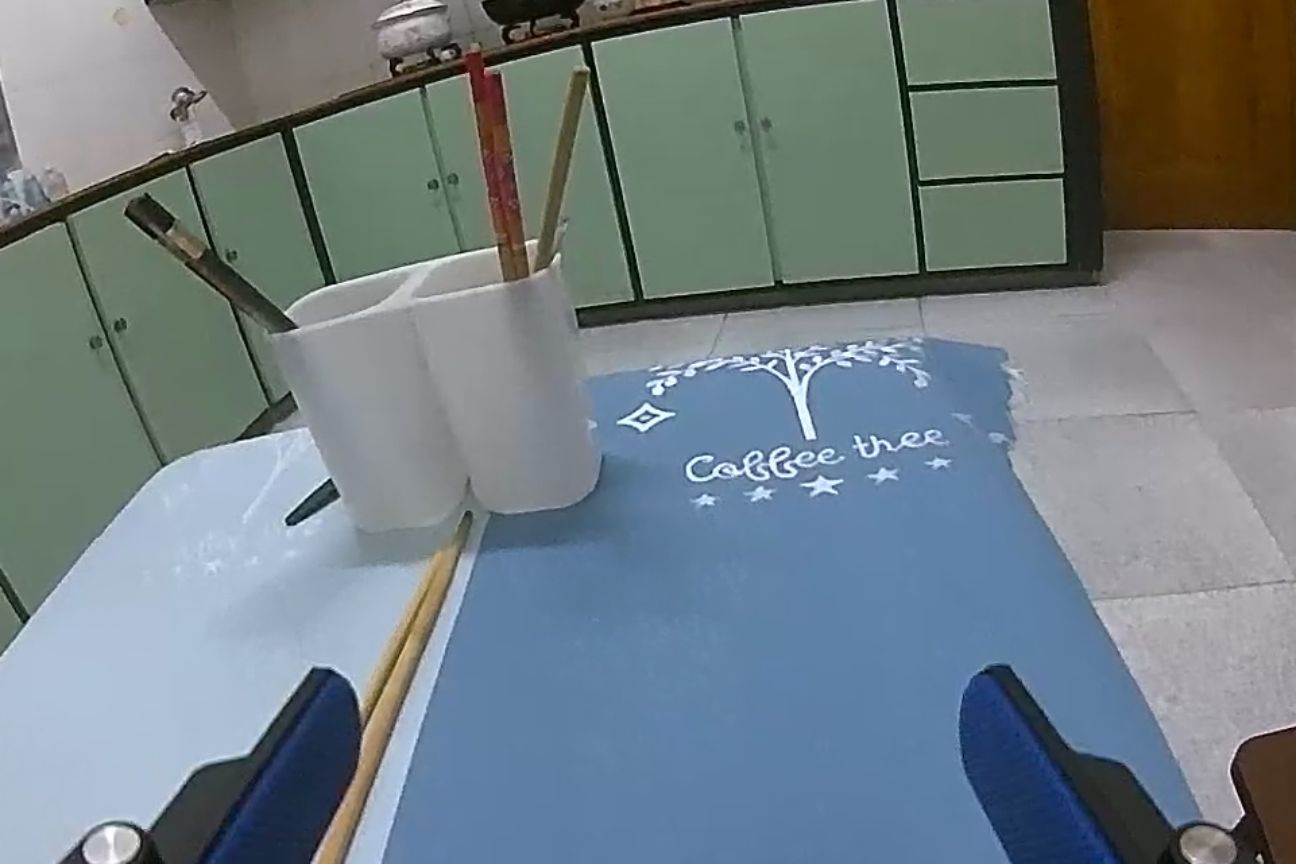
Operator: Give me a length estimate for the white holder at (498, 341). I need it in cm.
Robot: Estimated 13.8 centimeters.
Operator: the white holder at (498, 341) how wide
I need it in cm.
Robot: Looks like 7.1 centimeters.
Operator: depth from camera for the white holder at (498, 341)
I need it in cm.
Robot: The camera is 37.0 centimeters from the white holder at (498, 341).
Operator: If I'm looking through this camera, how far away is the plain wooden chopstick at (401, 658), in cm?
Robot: 32.8 centimeters, roughly.
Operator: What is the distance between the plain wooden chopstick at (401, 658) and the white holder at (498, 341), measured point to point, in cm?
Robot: Straight line: 14.7 centimeters.
